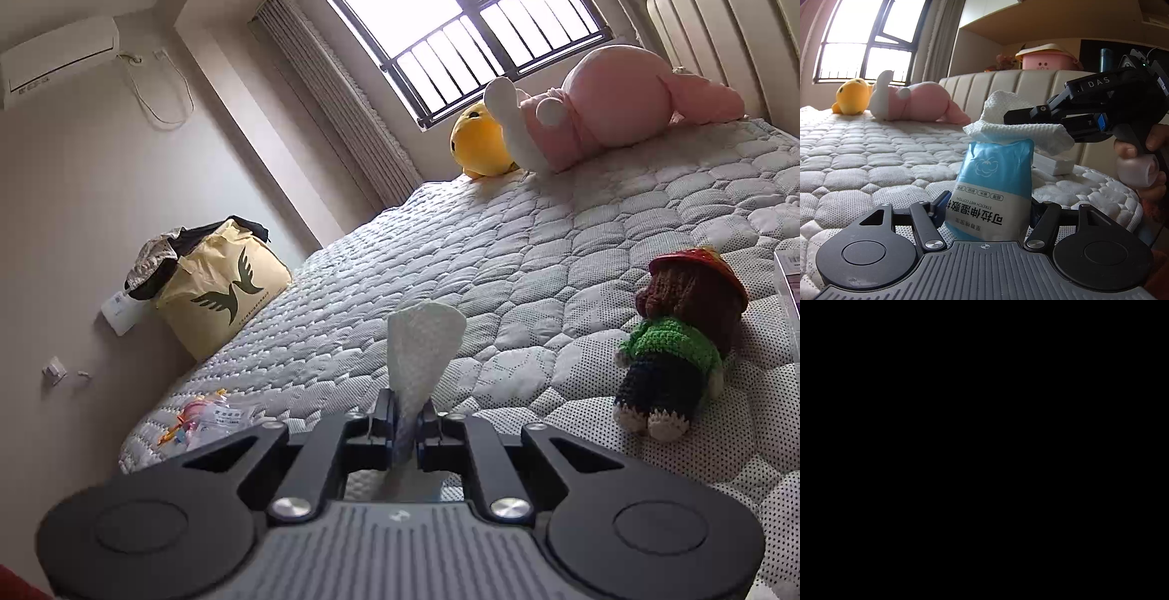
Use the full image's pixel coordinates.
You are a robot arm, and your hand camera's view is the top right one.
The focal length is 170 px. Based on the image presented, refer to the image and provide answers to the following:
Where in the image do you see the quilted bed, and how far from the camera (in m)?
[869, 162], 0.256 m

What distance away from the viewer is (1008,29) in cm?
120.0

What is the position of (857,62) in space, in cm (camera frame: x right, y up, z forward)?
(-155.0, 109.4, 146.5)

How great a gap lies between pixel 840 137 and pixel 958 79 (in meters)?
0.944

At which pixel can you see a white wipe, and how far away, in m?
[1015, 132], 0.121 m

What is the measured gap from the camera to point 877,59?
1.628 m

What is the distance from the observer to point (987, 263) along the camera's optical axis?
0.052m

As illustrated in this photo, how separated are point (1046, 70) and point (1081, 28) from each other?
0.745 meters

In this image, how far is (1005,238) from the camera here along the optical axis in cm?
9.5

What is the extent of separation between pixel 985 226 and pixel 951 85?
1261 millimetres

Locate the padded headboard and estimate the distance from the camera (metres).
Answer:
[1030, 92], 0.681 metres

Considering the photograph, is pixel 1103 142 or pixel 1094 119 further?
pixel 1103 142

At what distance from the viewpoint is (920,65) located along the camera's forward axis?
191.0cm

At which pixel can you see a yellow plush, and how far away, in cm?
(852, 97), 66.7 cm

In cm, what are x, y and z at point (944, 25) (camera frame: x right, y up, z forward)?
(-52.6, 165.8, 178.5)

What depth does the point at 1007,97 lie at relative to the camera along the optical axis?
17.4 cm

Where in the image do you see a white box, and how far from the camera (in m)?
(1051,164), 0.340 m

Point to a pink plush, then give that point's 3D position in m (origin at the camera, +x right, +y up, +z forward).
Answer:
(915, 103), at (-0.312, 0.220, 0.715)

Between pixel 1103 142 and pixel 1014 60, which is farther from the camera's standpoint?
pixel 1014 60

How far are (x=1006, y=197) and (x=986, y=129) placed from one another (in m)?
0.051

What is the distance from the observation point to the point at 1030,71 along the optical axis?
27.34 inches

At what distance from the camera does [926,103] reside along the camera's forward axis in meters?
0.740

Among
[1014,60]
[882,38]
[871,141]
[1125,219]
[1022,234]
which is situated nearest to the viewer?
[1022,234]
